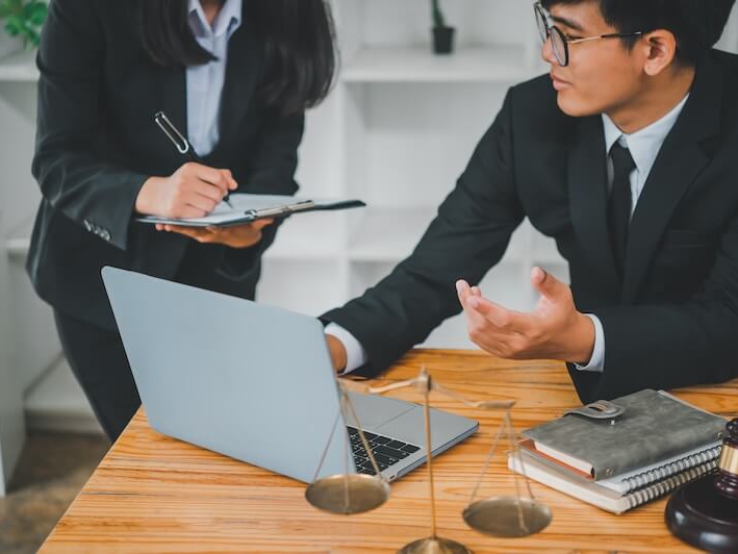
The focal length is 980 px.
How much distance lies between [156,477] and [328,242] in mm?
1801

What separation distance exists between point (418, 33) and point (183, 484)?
217cm

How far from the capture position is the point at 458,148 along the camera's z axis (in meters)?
3.07

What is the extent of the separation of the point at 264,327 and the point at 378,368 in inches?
17.7

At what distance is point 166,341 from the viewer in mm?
1141

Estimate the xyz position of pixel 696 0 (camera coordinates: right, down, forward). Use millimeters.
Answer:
(512, -431, 1531)

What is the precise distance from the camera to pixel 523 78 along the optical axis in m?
2.59

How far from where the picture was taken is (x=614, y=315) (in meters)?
1.37

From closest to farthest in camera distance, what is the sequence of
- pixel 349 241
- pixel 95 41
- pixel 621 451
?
pixel 621 451 → pixel 95 41 → pixel 349 241

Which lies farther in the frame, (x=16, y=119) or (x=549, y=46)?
(x=16, y=119)

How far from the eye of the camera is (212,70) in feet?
6.38

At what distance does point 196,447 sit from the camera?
1.20 meters

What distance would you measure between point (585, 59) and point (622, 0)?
11 centimetres

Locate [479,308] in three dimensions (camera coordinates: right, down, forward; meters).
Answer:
(0.14, 0.04, 1.23)

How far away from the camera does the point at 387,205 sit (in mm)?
3183

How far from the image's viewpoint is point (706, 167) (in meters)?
1.56

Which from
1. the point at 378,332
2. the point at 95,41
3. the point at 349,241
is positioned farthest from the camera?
the point at 349,241

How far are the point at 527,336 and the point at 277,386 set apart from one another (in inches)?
14.3

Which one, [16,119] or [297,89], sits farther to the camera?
[16,119]

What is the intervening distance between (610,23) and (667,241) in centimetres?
36

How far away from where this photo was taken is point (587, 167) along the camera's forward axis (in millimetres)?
1640

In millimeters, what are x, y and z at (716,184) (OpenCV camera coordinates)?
(554, -147, 1562)
